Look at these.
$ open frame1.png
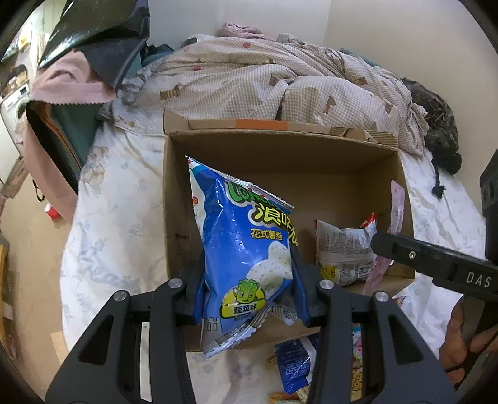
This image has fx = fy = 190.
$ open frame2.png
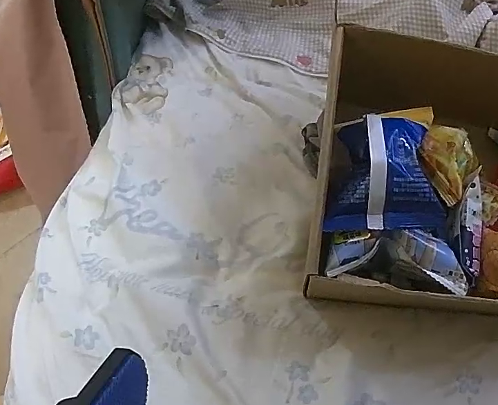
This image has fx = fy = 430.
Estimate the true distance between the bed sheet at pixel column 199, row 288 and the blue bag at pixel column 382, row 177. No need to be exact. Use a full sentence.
The segment joining the bed sheet at pixel column 199, row 288 and the blue bag at pixel column 382, row 177 has a length of 157 mm.
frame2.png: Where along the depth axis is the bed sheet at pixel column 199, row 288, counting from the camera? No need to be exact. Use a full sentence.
The bed sheet at pixel column 199, row 288 sits 311 mm from the camera.
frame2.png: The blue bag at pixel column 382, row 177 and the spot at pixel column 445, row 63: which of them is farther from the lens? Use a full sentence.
Comparing the blue bag at pixel column 382, row 177 with the spot at pixel column 445, row 63, the object at greater depth is the spot at pixel column 445, row 63.
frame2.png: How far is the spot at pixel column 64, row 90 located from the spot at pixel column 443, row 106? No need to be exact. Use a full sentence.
distance from the spot at pixel column 64, row 90 to the spot at pixel column 443, row 106 is roughly 477 mm
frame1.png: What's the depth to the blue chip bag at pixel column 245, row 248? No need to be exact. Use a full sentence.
Judging by eye, the blue chip bag at pixel column 245, row 248 is 82 mm from the camera.
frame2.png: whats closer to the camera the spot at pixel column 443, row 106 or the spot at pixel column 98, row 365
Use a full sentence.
Of the two, the spot at pixel column 443, row 106 and the spot at pixel column 98, row 365, the one nearest the camera is the spot at pixel column 98, row 365.
